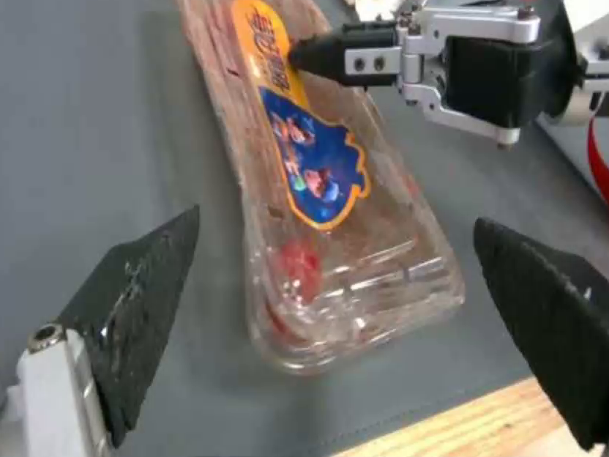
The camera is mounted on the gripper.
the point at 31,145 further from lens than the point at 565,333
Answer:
Yep
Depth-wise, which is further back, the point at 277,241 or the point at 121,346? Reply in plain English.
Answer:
Of the point at 277,241 and the point at 121,346, the camera is farther from the point at 277,241.
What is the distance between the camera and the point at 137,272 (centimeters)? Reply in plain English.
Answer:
In camera coordinates, the point at 137,272 has a depth of 9.0 cm.
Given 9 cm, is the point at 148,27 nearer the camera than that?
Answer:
Nope
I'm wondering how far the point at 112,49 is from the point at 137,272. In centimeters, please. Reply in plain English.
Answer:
A string stretched from the point at 137,272 to the point at 112,49 would measure 15.7 cm.
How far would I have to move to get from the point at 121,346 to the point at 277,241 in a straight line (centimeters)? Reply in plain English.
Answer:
The point at 121,346 and the point at 277,241 are 6.8 cm apart.
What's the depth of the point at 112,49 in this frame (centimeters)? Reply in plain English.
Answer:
In this image, the depth of the point at 112,49 is roughly 20.3 cm.
